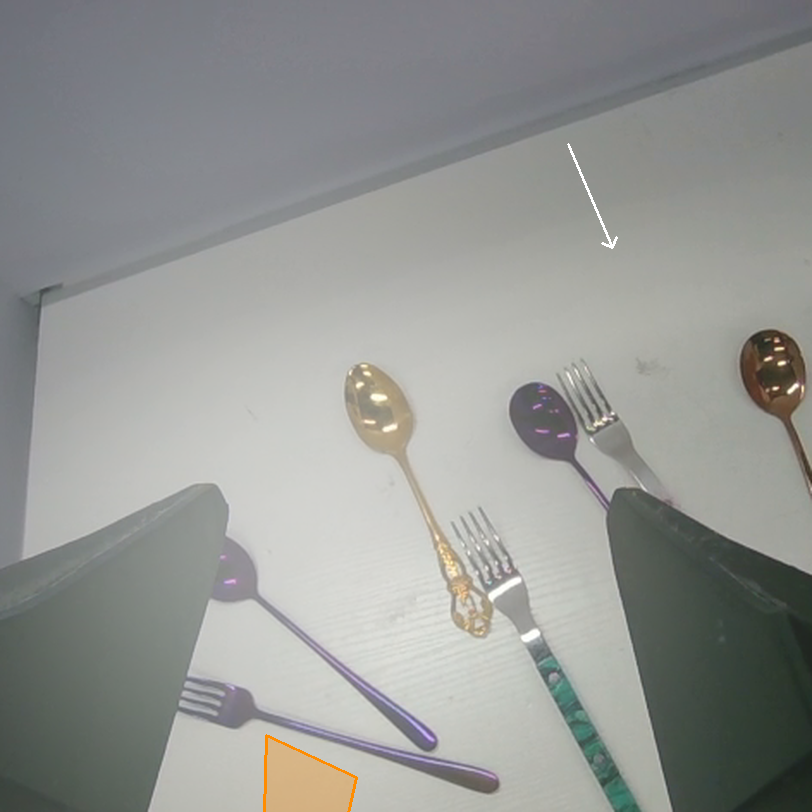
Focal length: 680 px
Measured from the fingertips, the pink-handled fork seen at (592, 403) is 12.8 inches away.
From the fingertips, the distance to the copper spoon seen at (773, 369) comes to 13.6 inches.
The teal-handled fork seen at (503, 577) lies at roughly 16.3 inches from the camera.
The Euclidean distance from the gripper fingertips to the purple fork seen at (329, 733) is 11.8 inches.
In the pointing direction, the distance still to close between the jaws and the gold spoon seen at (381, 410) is 8.6 inches.
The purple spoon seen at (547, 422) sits 11.7 inches from the gripper's fingertips.
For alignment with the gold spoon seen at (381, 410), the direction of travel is left.
